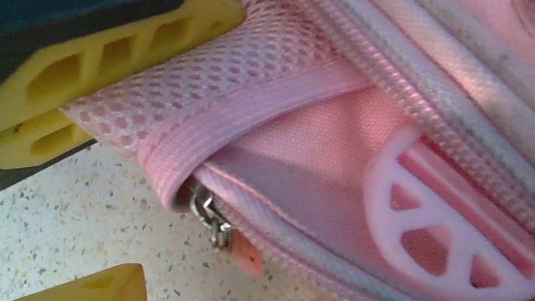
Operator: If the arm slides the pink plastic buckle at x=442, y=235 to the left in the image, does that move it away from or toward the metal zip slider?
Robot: Toward.
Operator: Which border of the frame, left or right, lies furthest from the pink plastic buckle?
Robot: Left.
